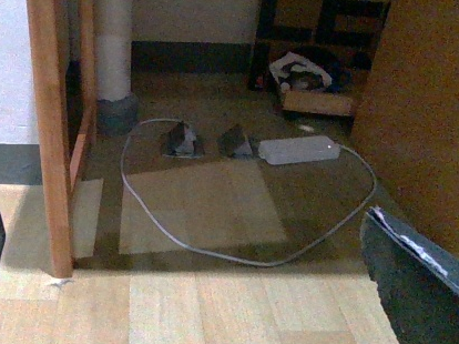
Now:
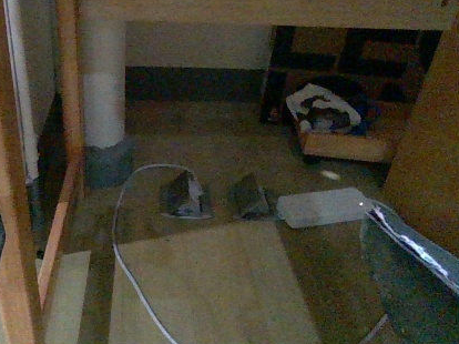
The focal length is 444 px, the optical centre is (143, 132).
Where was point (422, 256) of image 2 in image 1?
on the gripper
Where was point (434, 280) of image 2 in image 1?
on the gripper
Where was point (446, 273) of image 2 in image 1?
on the gripper
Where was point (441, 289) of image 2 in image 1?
on the gripper
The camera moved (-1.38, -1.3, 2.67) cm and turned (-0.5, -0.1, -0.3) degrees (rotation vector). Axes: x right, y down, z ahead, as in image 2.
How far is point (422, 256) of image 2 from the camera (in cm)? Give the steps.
Match in image 1: it moves with the camera, so can't triangulate
Depth ≈ 8.1 cm
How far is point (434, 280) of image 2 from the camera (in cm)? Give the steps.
Match in image 1: it moves with the camera, so can't triangulate
Depth ≈ 7.7 cm
